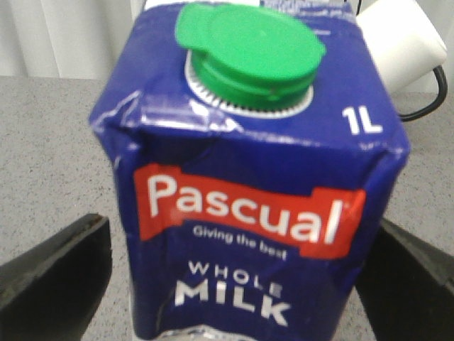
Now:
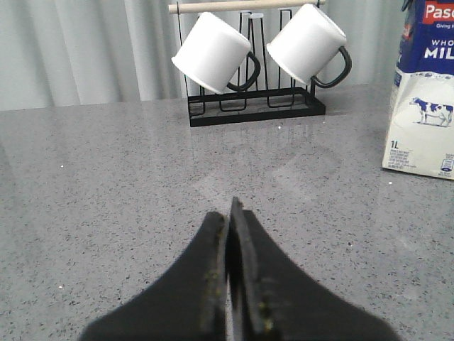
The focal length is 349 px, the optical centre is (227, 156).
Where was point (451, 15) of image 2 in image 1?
out of view
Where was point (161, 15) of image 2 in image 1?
out of view
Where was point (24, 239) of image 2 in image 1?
out of view
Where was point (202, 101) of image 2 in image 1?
hidden
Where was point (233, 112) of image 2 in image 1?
hidden
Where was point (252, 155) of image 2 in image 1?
hidden
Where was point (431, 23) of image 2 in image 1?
out of view
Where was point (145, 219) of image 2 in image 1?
out of view
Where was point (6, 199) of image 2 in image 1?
out of view
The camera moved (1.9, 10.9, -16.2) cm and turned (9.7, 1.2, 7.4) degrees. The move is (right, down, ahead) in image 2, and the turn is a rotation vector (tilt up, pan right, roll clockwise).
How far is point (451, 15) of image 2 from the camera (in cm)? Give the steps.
In image 1: out of view, so can't triangulate
Estimated depth ≈ 31.2 cm
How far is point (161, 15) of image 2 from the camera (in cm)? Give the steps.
In image 1: out of view, so can't triangulate
Estimated depth ≈ 65.9 cm
